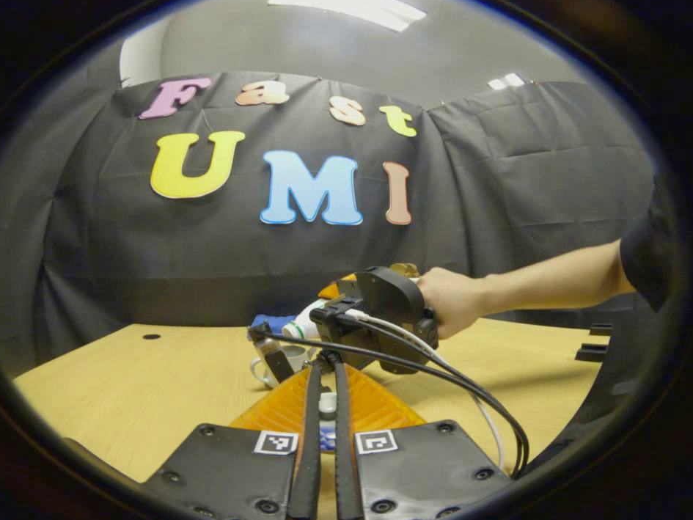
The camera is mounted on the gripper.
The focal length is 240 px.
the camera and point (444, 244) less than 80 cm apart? no
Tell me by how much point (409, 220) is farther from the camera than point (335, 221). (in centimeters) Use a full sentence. The front-to-back separation from point (335, 221) back to point (409, 220) is 15.5 cm.
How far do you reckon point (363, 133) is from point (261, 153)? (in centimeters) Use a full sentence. In the real scene, point (363, 133) and point (261, 153) are separated by 48.8 cm, point to point.
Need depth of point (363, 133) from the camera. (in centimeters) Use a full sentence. From where the picture was taken, point (363, 133) is about 93.4 cm away.
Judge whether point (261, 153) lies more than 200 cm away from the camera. no
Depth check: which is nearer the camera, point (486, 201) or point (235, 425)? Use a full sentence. Checking point (486, 201) against point (235, 425), the one with less depth is point (235, 425).
